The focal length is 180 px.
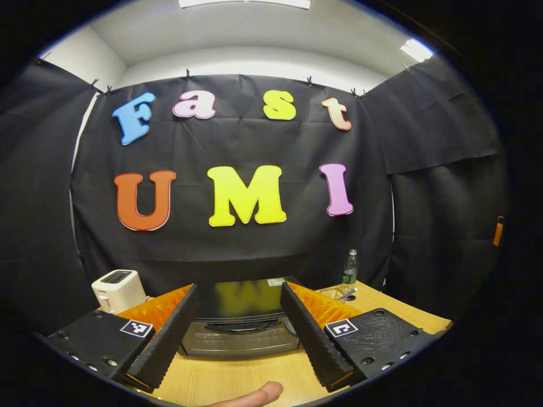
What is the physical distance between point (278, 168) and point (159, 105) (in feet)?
2.389

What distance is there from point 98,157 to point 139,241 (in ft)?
1.730

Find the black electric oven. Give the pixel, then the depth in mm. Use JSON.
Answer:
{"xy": [239, 333], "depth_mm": 352}

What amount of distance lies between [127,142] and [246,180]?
632mm

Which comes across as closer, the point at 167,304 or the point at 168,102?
the point at 167,304

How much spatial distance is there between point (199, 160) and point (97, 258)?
0.729 meters

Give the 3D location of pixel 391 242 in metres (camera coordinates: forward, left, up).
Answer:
(0.927, -0.766, -0.261)

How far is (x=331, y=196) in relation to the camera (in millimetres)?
840

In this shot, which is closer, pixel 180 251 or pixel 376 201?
pixel 180 251

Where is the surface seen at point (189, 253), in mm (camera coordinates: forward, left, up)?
(654, 327, -233)

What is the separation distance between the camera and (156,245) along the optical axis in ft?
2.019

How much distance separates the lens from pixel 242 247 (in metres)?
0.717

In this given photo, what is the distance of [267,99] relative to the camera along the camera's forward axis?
840 millimetres

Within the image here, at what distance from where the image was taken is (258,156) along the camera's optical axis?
799 mm

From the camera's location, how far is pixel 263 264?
2.380 ft

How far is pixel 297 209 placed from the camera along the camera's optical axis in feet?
2.623

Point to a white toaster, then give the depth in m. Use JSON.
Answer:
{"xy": [117, 289], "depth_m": 0.318}

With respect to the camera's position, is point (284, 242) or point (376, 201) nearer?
point (284, 242)

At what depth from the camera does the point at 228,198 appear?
738 millimetres

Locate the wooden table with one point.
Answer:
(233, 379)
